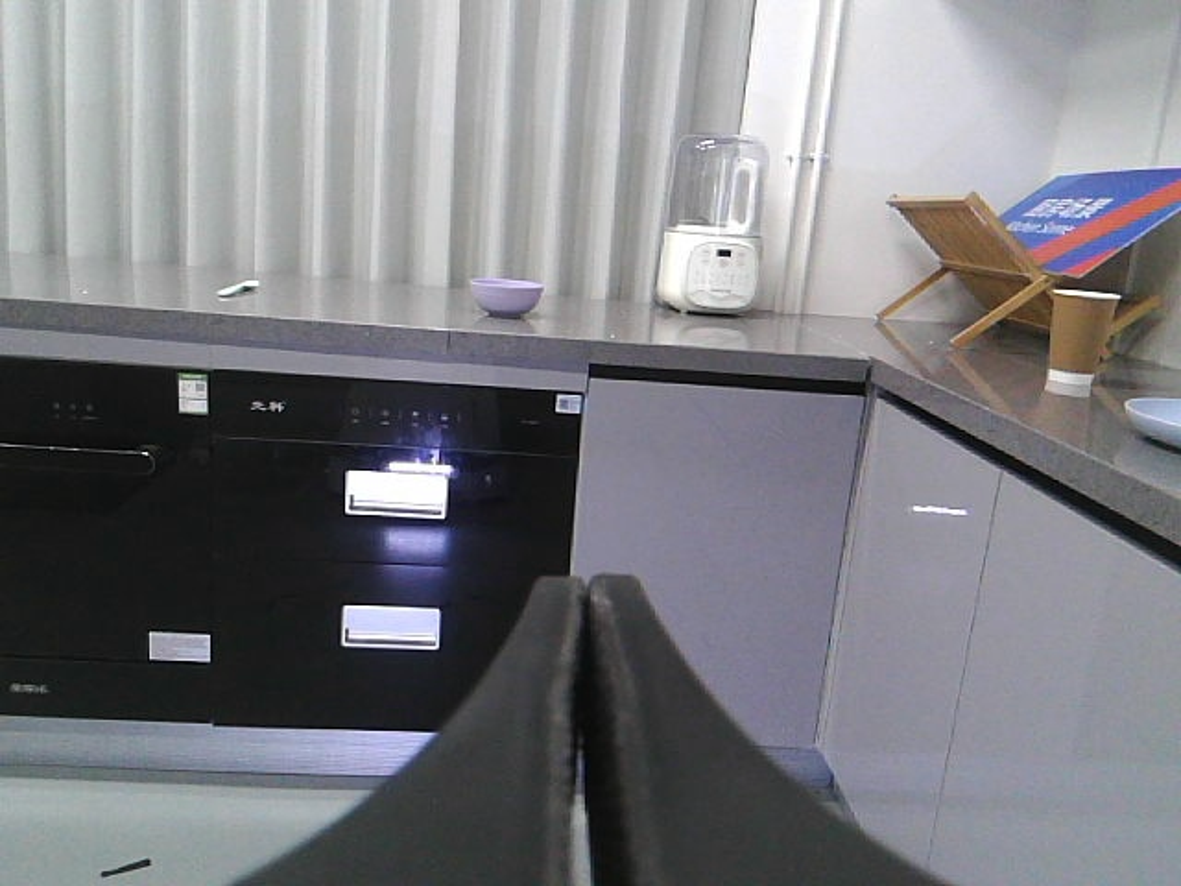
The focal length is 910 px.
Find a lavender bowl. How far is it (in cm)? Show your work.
Pixel: (508, 294)
Endpoints: (473, 295), (538, 301)
Span in the image = sqrt((538 - 473)^2 + (301 - 295)^2) = 65 px
Real span: about 11.3 cm
Depth = focal length * real span / span in the image = 910 * 11.3 / 65 = 158.2 cm
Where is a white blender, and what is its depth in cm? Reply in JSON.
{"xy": [715, 227], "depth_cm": 190.1}
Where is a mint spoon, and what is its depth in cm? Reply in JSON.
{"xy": [238, 287], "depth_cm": 168.2}
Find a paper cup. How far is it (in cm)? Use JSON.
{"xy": [1082, 340], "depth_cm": 133.7}
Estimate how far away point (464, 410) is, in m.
1.48
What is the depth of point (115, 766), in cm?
160.4
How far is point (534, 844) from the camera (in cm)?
6.2
